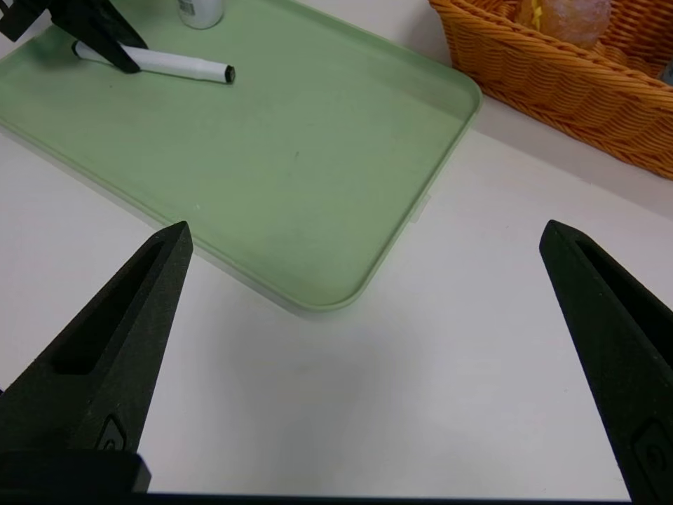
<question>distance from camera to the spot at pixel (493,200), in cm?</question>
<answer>~36.2 cm</answer>
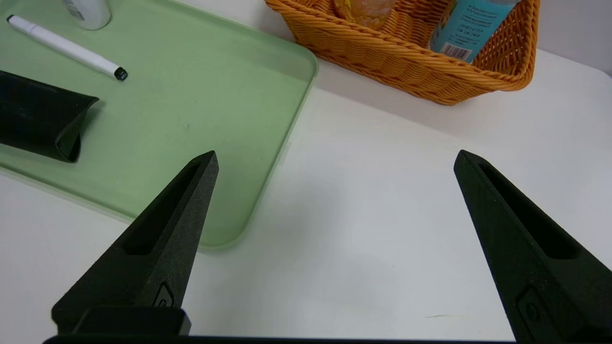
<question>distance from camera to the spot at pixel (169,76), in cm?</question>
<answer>~35.8 cm</answer>
